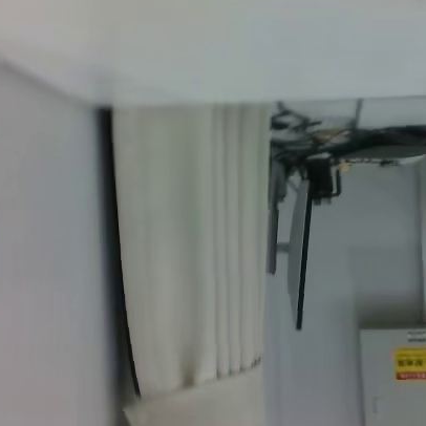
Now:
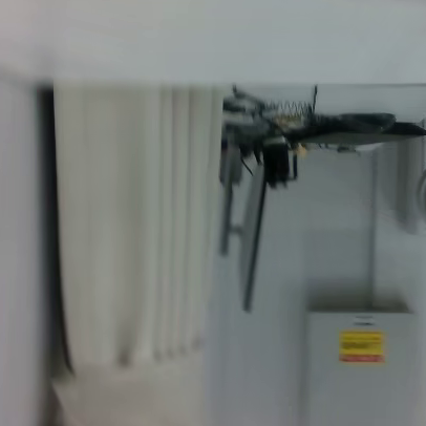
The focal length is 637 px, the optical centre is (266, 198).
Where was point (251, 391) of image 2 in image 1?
[304, 412]
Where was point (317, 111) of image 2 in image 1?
[360, 126]
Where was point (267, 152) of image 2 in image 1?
[310, 168]
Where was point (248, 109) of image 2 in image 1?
[292, 126]
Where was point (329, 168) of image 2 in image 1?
[373, 183]
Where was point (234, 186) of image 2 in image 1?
[279, 203]
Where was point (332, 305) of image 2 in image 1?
[382, 322]
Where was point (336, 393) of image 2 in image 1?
[391, 412]
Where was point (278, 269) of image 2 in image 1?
[326, 286]
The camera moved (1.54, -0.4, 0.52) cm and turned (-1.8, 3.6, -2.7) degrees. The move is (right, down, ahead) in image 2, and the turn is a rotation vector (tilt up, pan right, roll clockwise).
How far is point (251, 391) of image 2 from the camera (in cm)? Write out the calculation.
Same point in image 1: (304, 412)
Lens distortion: small
Corrected for the turn = (304, 412) rotated by (1.8, -3.6, 2.7) degrees = (254, 390)
Shift in x = 254 - 251 = 3 px, too small to triangulate
Depth by eye ~ 246.8 cm
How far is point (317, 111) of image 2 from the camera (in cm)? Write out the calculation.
Same point in image 1: (360, 126)
Lens distortion: small
Corrected for the turn = (360, 126) rotated by (1.8, -3.6, 2.7) degrees = (323, 110)
Shift in x = 323 - 317 = 6 px, too small to triangulate
Depth by eye ~ 130.2 cm
